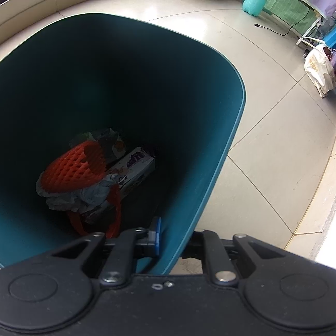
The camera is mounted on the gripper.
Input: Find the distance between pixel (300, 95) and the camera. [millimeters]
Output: 587 mm
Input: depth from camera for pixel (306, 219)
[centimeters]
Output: 37.7 cm
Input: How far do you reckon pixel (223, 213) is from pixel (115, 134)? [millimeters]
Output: 261 mm
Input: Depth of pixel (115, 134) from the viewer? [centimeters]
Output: 32.1 cm
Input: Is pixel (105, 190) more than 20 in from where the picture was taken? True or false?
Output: False
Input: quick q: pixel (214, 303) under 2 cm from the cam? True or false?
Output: False
